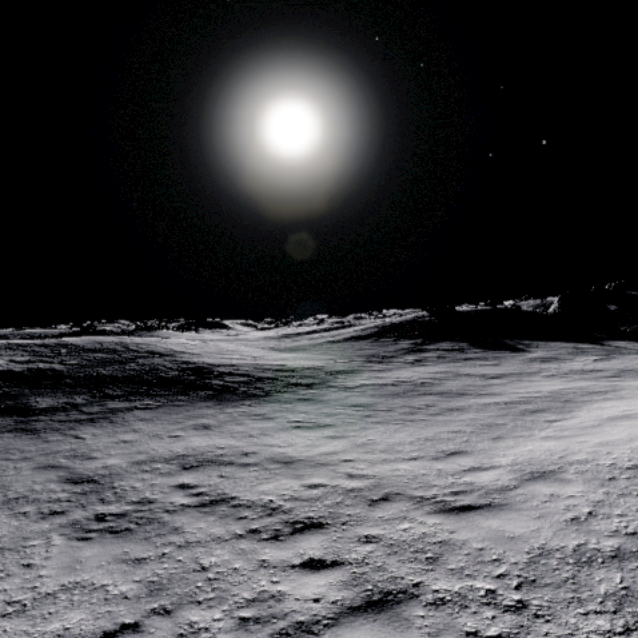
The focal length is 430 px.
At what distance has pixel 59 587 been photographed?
574 centimetres

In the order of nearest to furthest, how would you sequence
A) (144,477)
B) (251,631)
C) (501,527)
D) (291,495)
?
(251,631) → (501,527) → (291,495) → (144,477)

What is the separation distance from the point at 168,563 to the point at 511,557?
442cm

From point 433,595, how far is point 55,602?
448 centimetres

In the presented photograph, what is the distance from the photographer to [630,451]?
313 inches

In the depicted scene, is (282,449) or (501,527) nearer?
(501,527)

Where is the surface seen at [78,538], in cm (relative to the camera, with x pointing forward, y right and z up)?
(706, -386, -348)

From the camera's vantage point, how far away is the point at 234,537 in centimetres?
676

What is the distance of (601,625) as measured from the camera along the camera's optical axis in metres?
4.21

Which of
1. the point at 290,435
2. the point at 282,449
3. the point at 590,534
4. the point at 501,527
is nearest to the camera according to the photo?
the point at 590,534

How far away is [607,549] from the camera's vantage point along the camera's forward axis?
17.0 feet

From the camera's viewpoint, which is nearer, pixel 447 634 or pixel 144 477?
pixel 447 634

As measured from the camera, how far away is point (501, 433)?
35.0 feet

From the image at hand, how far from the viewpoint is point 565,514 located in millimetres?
6091

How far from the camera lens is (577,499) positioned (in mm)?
6474

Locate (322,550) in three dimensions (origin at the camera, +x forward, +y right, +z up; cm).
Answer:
(622, 3, -316)

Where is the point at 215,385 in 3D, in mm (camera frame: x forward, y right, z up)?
(18637, -4500, -2815)

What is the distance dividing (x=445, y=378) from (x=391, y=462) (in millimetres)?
10255

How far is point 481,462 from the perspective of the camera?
8.93 metres

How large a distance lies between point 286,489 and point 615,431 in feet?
22.3

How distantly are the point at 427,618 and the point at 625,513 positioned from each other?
3.12 m

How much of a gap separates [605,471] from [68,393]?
18292 mm

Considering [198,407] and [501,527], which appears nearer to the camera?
[501,527]
